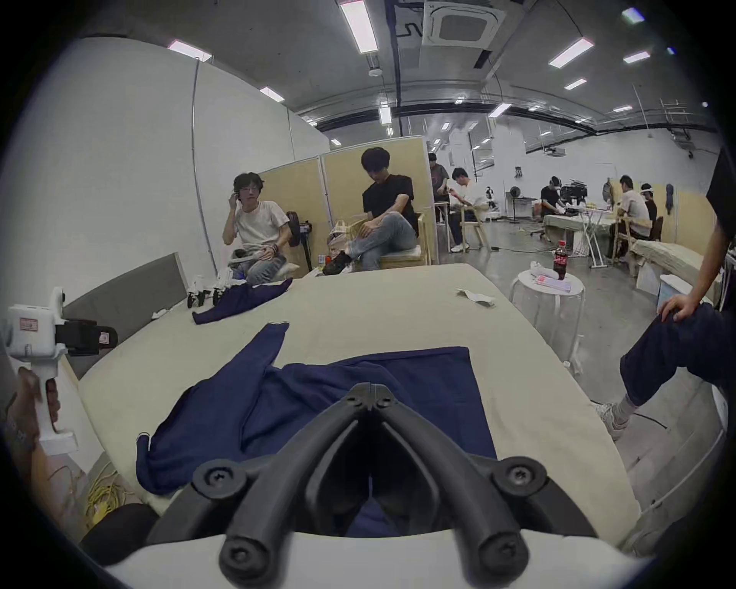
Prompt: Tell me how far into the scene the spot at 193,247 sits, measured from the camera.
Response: 148.4 centimeters

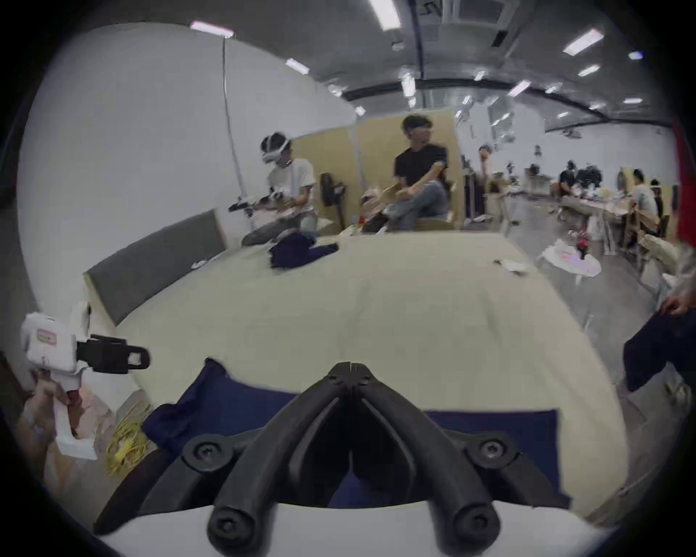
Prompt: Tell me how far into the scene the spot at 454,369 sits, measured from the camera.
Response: 31.2 centimeters

